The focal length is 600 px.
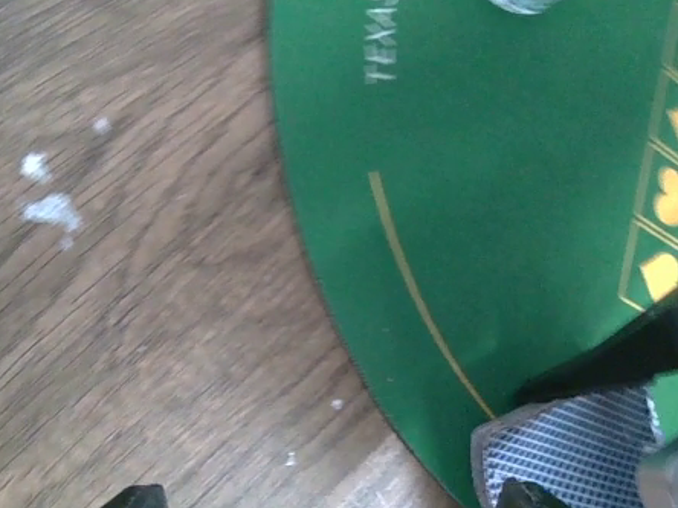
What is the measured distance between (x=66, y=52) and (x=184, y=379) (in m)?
0.112

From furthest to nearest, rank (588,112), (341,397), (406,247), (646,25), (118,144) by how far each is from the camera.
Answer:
(646,25), (588,112), (406,247), (341,397), (118,144)

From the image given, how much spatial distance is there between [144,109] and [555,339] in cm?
19.6

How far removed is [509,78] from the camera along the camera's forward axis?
0.278 metres

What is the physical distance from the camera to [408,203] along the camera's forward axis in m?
0.243

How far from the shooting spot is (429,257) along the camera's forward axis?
24.4 centimetres

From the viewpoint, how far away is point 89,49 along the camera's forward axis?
199 millimetres

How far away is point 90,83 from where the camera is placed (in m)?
0.197

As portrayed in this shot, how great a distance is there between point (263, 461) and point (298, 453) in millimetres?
13

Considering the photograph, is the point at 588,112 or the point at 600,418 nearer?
the point at 600,418

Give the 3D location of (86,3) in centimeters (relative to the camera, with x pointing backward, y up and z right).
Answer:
(-20.1, 8.2, -8.3)

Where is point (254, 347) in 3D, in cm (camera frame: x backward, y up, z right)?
(-20.7, -3.3, -3.0)

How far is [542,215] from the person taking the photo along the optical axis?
0.276m

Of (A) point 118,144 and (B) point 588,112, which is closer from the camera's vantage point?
(A) point 118,144

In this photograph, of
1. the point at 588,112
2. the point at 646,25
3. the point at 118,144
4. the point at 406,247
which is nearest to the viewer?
the point at 118,144

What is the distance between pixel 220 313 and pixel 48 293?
2.14 inches

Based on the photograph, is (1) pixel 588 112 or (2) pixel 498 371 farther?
(1) pixel 588 112

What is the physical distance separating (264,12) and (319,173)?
0.208ft

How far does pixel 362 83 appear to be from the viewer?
24.2 centimetres

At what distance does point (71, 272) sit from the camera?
0.185 metres

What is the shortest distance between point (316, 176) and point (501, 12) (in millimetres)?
128

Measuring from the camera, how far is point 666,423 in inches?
11.54

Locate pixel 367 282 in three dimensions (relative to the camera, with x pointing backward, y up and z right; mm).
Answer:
(-229, -11, 11)
